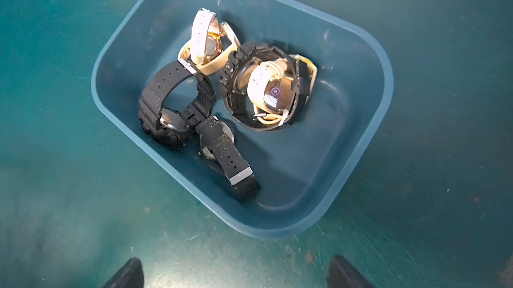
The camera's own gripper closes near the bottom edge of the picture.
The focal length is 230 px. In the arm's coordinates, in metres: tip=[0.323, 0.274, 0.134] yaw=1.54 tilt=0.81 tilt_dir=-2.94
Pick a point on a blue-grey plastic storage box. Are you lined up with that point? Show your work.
Blue-grey plastic storage box: pixel (298, 164)
Going straight down, the gripper lands at: (266, 252)
Offset right in the picture ≈ 0.035 m
Offset up in the picture ≈ 0.075 m
Picture right, in the arm's axes = (cos(yaw), sin(yaw)) = (cos(1.54), sin(1.54)) = (0.031, 1.000)
Picture up, in the arm's axes = (-sin(yaw), cos(yaw)) = (-1.000, 0.031)
Move = offset right × picture right + offset up × picture up = 0.035 × (0.031, 1.000) + 0.075 × (-1.000, 0.031) = (-0.074, 0.037) m
Goal = tip + move = (0.323, 0.274) + (-0.074, 0.037) = (0.249, 0.311) m
Length of the move = √((-0.074)² + 0.037²) = 0.083 m
Lined up (within 0.02 m)? 0.083 ≥ 0.02, so no
